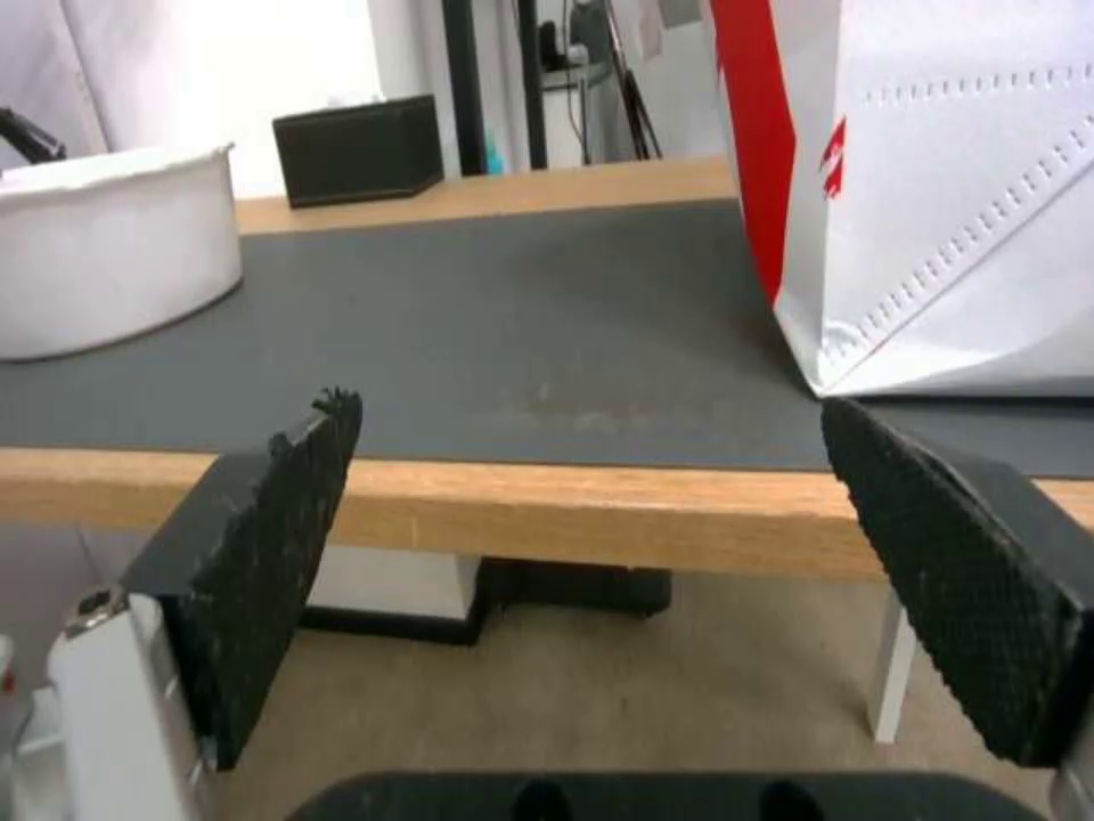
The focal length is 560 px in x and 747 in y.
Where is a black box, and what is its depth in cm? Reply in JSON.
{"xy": [366, 152], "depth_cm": 77.3}
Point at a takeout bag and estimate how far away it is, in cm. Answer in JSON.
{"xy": [913, 135], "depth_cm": 21.9}
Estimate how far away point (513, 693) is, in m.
1.133
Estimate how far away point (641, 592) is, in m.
1.207
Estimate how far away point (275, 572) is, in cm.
9.1
